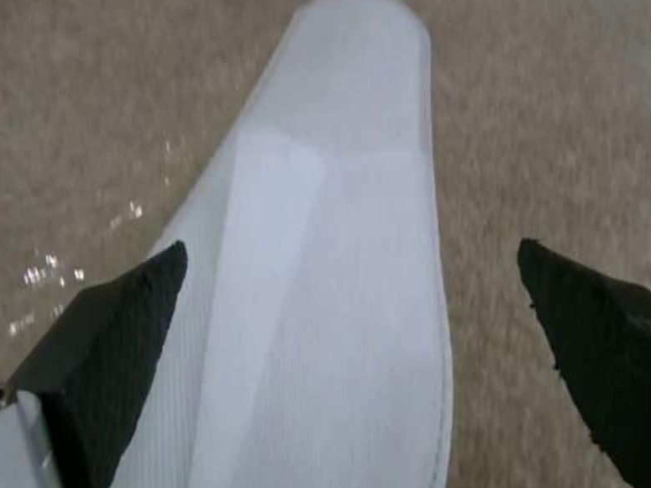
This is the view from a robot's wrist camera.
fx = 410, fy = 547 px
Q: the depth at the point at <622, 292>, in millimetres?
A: About 91 millimetres.
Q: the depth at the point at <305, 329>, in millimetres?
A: About 133 millimetres.
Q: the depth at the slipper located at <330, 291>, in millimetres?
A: About 142 millimetres.
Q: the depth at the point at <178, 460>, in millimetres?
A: About 111 millimetres.
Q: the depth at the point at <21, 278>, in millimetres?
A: About 151 millimetres.
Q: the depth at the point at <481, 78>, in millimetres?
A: About 243 millimetres.
